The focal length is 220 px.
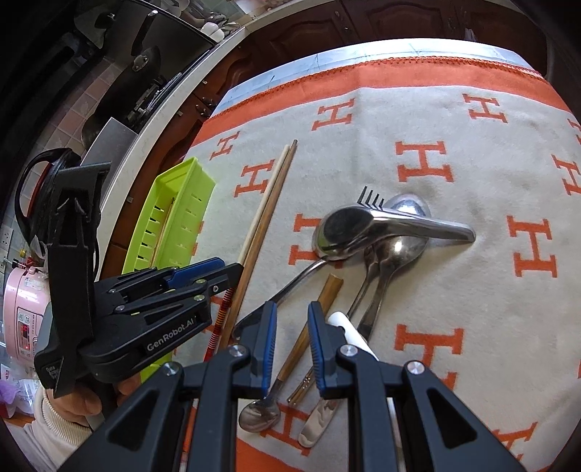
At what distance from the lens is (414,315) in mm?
120

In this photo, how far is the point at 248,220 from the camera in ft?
0.71

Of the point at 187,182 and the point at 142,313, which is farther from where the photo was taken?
the point at 187,182

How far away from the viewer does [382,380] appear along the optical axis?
60 millimetres

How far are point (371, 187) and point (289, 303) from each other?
11.0cm

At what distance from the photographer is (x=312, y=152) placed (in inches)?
8.14

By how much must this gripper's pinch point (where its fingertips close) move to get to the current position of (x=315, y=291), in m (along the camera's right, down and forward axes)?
(0.016, -0.007, 0.029)

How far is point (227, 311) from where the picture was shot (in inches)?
7.56

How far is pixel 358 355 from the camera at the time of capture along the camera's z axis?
0.245 feet

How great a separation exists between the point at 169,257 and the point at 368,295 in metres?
0.20

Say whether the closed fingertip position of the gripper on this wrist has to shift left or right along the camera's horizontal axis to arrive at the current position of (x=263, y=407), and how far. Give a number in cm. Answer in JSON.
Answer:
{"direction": "left", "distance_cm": 2.1}

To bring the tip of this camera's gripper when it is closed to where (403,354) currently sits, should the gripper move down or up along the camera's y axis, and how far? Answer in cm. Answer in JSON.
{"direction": "down", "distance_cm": 2.8}

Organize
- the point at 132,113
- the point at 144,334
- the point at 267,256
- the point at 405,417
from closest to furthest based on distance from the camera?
the point at 405,417 → the point at 144,334 → the point at 267,256 → the point at 132,113

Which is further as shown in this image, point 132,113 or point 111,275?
point 132,113

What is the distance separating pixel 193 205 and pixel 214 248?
6.3cm

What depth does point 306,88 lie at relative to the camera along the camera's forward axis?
0.851ft

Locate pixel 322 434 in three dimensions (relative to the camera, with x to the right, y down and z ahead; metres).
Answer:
(0.022, 0.130, 0.115)

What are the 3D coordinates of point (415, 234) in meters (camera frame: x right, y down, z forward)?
(0.077, -0.010, 0.121)

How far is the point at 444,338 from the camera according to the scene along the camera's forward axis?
104mm

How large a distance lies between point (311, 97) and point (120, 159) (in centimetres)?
40.9

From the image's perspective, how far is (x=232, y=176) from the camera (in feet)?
0.85

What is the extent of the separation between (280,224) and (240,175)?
103 mm

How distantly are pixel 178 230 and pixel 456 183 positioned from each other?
0.891ft

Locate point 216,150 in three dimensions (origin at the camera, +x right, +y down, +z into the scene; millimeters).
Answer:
(-116, -155, 309)

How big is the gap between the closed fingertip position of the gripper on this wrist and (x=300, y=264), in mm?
50

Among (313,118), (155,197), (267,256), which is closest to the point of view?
(267,256)

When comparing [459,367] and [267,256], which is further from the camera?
[267,256]
